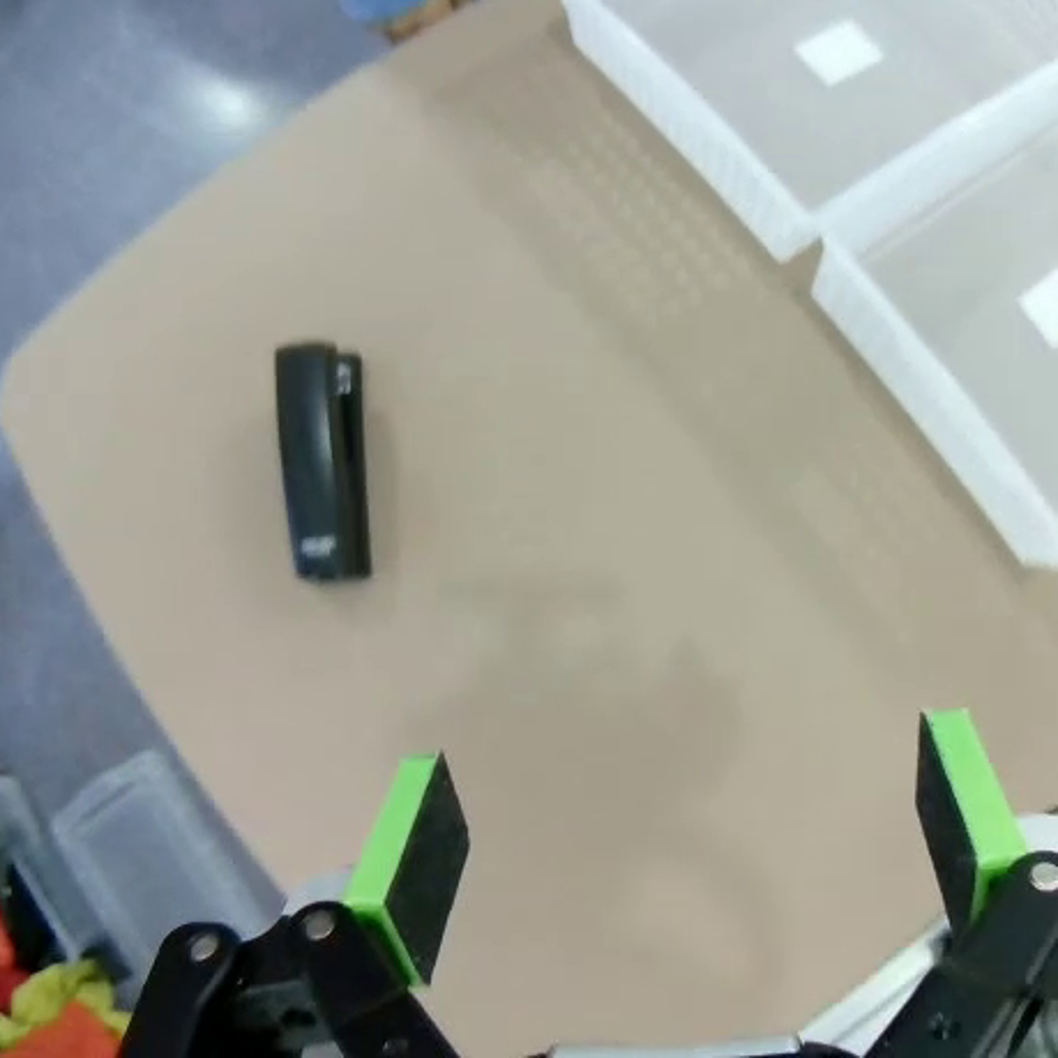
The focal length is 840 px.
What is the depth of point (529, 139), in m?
0.443
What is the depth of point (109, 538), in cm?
40.9
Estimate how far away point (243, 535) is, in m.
0.413
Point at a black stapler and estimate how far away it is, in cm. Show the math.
Position in the image: (321, 379)
Edge pixels: (316, 343), (328, 580)
Size in pixels = √((328 - 316)² + (580 - 343)²) = 237 px
Real size ≈ 11.2 cm
Distance from the camera = focal length · real size / size in pixels = 840 · 11.2 / 237 = 39.7 cm
